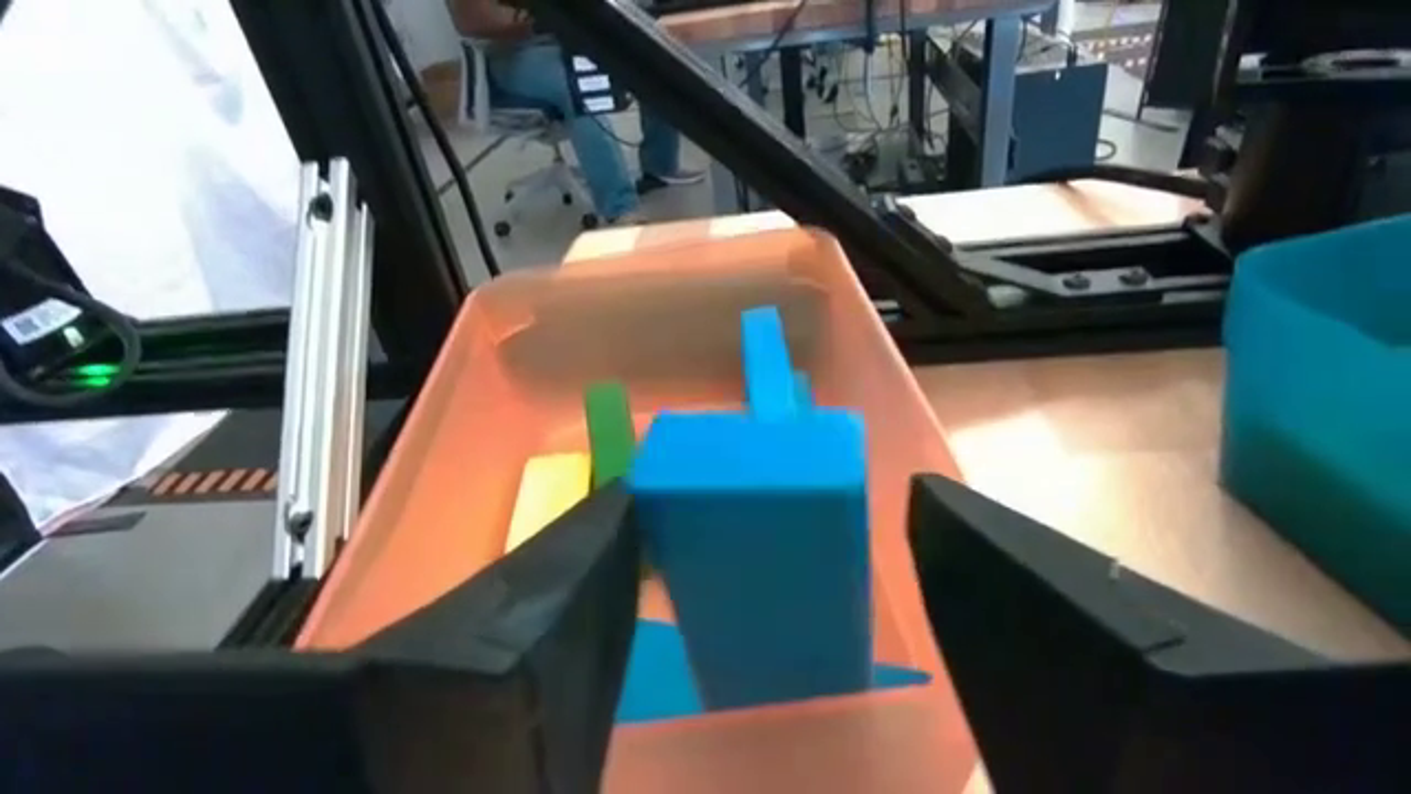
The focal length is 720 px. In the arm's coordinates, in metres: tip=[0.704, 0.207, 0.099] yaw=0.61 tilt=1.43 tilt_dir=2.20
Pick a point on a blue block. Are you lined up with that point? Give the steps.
Blue block: at (757, 550)
Going straight down, the gripper lands at: (772, 515)
Offset right in the picture: about -0.003 m
Offset up in the picture: about -0.010 m
Picture right, in the arm's axes = (cos(yaw), sin(yaw)) = (cos(0.61), sin(0.61)) = (0.820, 0.573)
Picture up, in the arm's axes = (-sin(yaw), cos(yaw)) = (-0.573, 0.820)
Move = offset right * picture right + offset up * picture up = -0.003 * (0.820, 0.573) + (-0.010) * (-0.573, 0.820) = (0.003, -0.010) m
Target = tip + move = (0.704, 0.207) + (0.003, -0.010) = (0.707, 0.197) m
Length of the move = sqrt(0.003^2 + (-0.010)^2) = 0.010 m
Lined up (within 0.02 m)? 0.010 < 0.02, so yes
